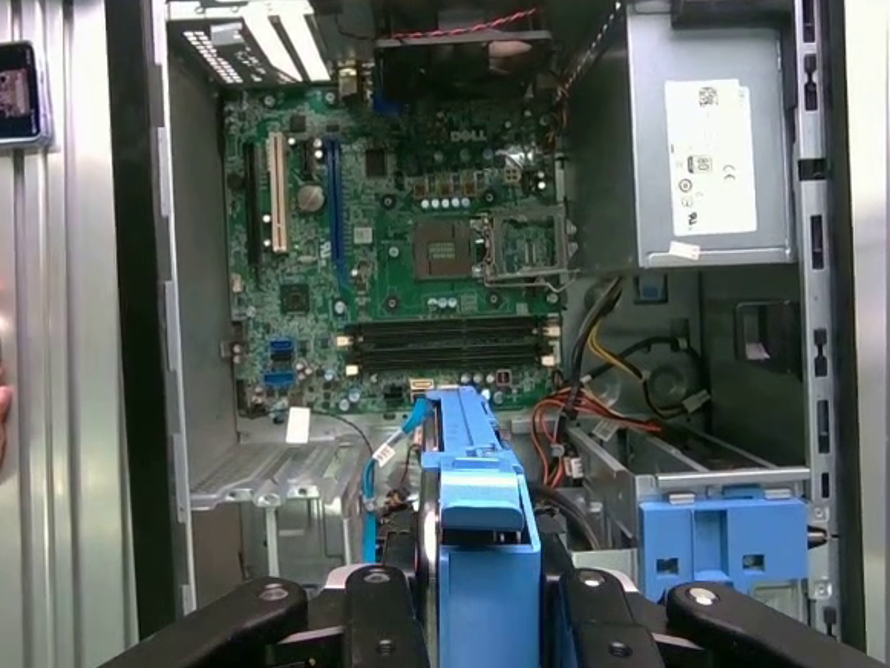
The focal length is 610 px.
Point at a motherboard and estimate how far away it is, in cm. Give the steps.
Pixel: (399, 235)
Endpoints: (228, 254), (568, 243)
Apparent size = √((568 - 228)² + (254 - 243)²) = 340 px
Real size ≈ 24.4 cm
Depth = focal length × real size / apparent size = 610 × 24.4 / 340 = 43.8 cm
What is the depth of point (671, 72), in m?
0.305
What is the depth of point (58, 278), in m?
0.464
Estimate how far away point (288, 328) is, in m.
0.445
